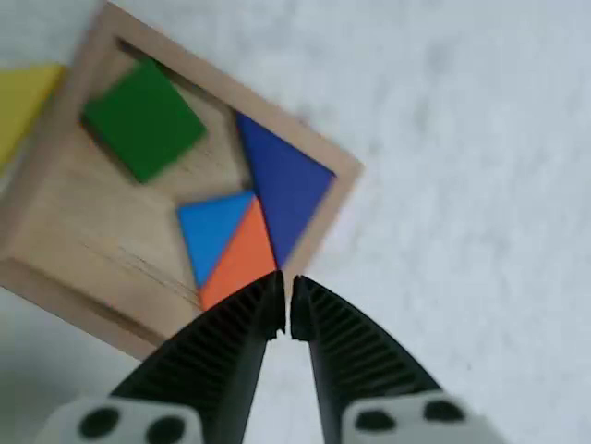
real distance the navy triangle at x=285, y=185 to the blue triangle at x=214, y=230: 35mm
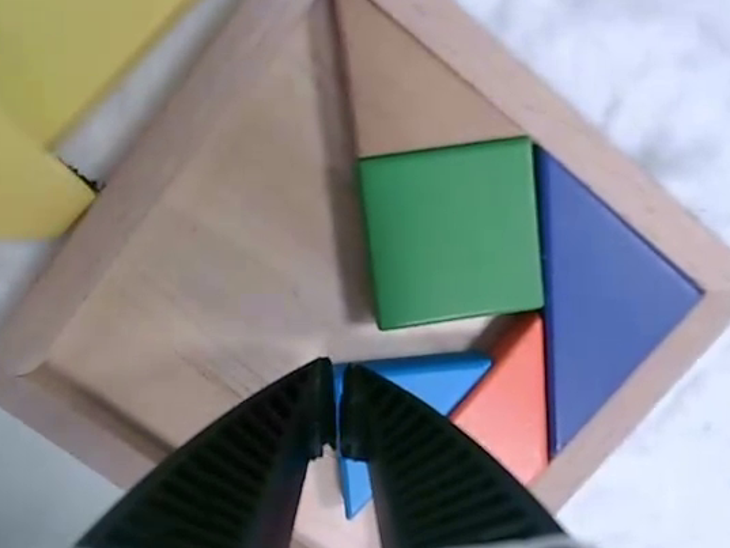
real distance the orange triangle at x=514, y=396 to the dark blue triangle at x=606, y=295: 28mm
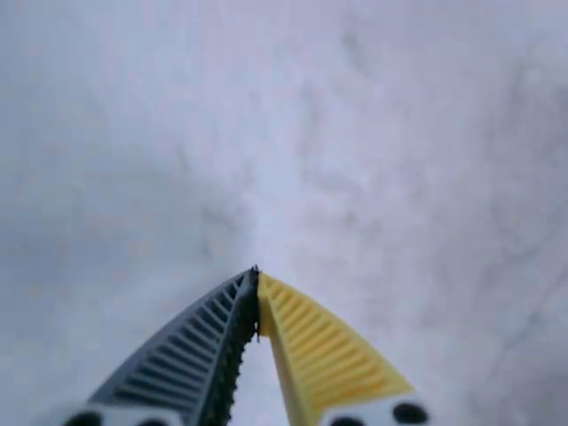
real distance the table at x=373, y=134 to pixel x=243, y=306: 62mm
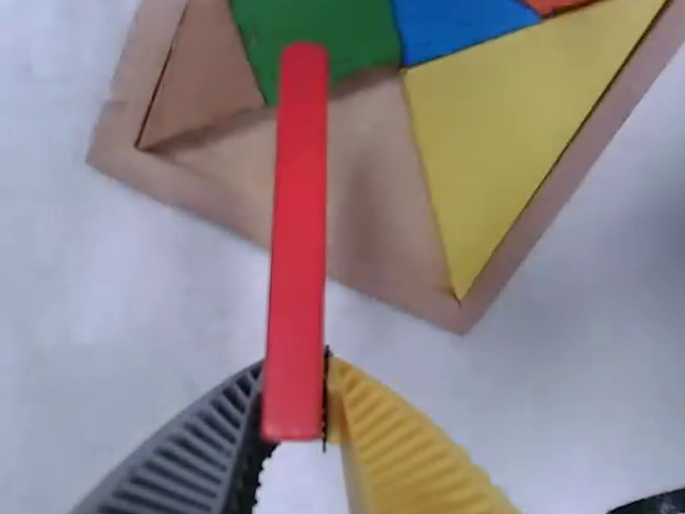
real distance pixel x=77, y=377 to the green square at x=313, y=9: 140mm
